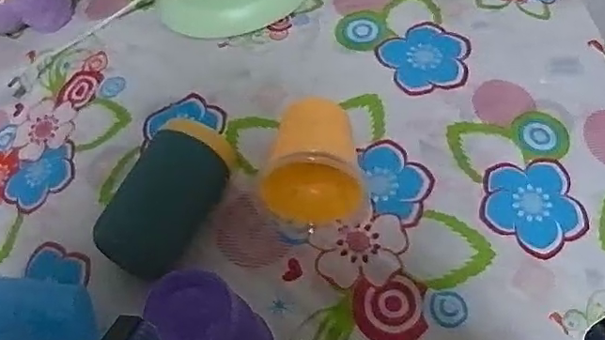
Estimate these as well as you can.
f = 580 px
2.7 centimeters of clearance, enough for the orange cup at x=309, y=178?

No

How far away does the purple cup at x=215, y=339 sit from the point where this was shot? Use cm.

28.3 centimeters

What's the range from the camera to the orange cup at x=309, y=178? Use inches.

15.5 inches

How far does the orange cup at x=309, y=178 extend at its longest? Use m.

0.089 meters

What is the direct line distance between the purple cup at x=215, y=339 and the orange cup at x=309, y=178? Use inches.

5.6 inches

